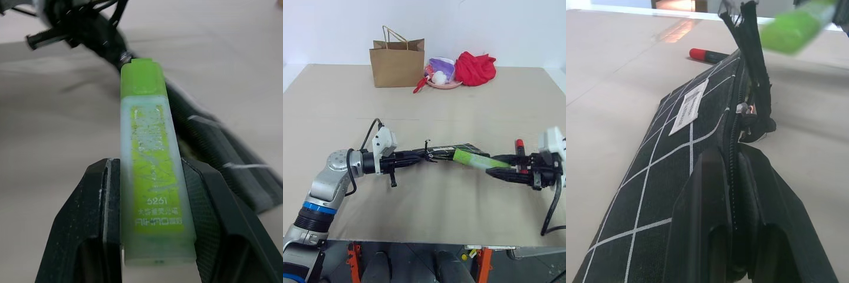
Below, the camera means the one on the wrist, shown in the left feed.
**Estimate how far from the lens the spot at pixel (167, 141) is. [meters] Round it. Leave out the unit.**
0.09

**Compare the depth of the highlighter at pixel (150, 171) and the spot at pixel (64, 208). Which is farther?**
highlighter at pixel (150, 171)

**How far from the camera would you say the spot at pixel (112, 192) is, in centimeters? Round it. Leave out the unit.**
7

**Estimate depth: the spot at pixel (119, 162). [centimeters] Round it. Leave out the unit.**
9

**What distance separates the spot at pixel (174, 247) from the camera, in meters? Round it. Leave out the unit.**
0.07

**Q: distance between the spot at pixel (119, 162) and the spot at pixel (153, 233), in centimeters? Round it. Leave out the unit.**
3

